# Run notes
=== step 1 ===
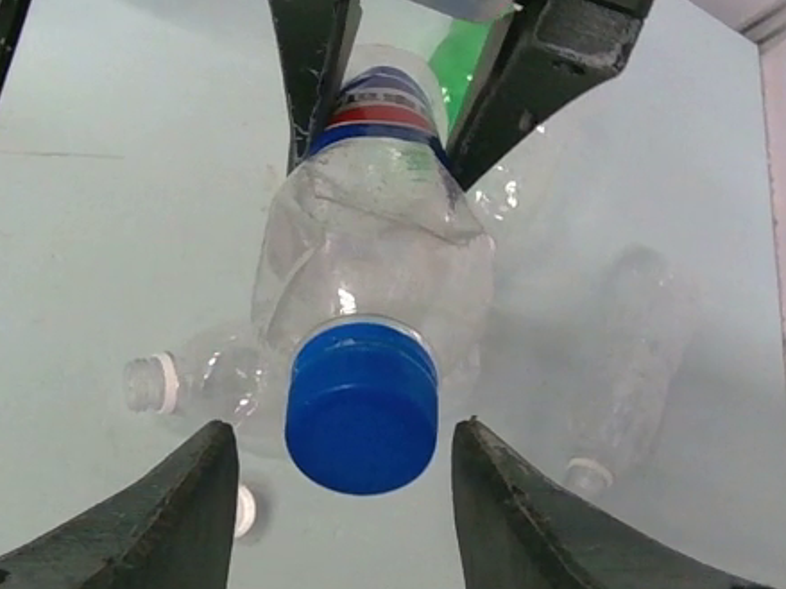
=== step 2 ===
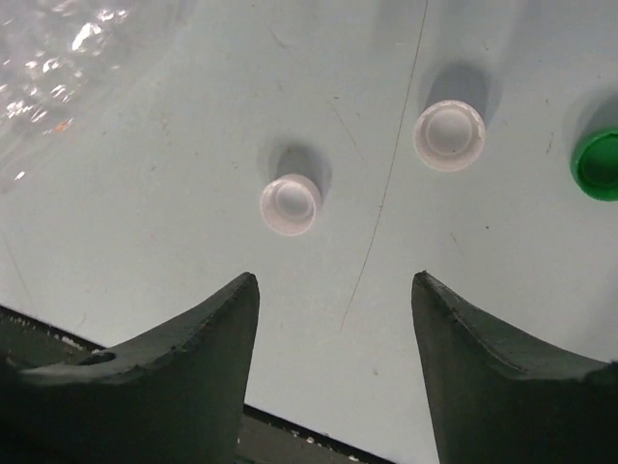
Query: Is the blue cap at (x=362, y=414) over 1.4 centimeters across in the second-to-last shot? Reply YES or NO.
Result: YES
